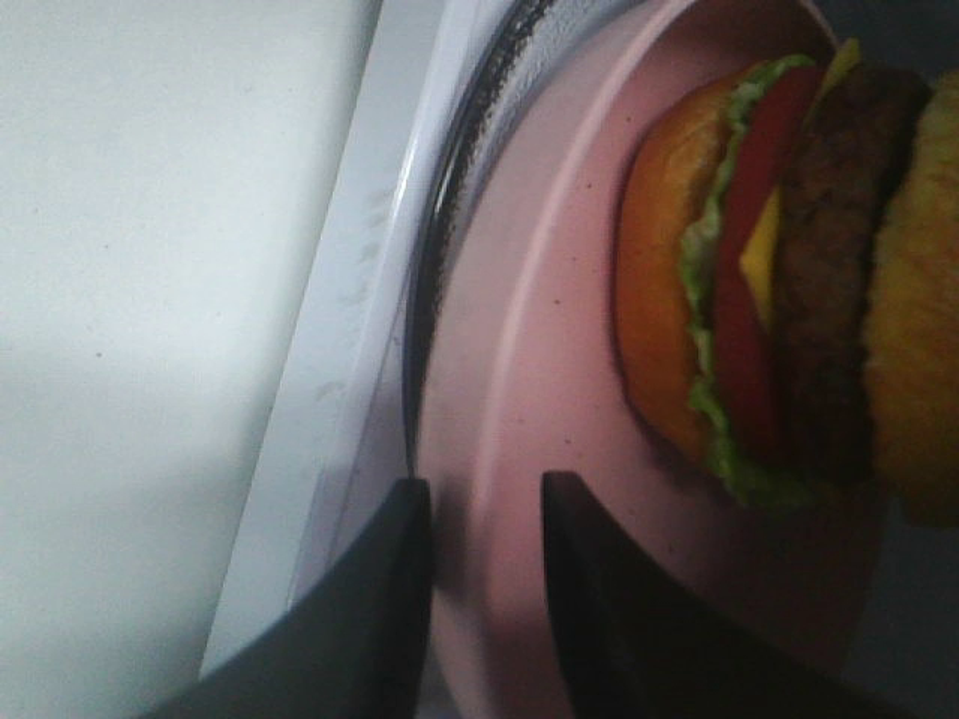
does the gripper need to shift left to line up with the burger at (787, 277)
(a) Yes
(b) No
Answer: b
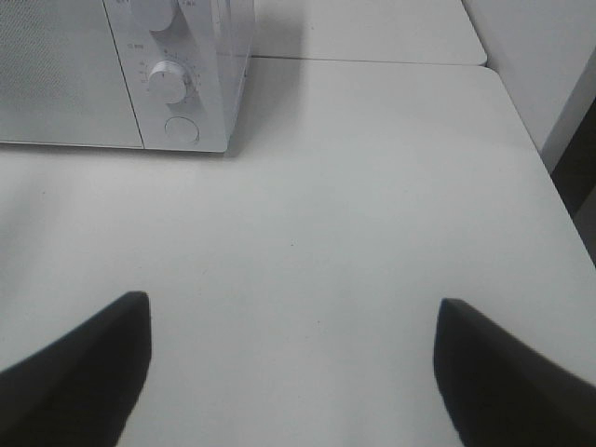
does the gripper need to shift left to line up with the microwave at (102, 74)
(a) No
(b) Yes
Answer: b
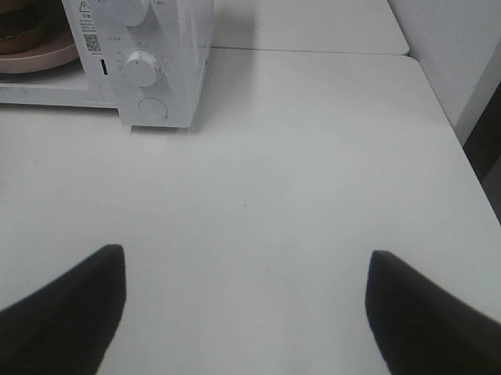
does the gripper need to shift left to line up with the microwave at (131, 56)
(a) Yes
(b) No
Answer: a
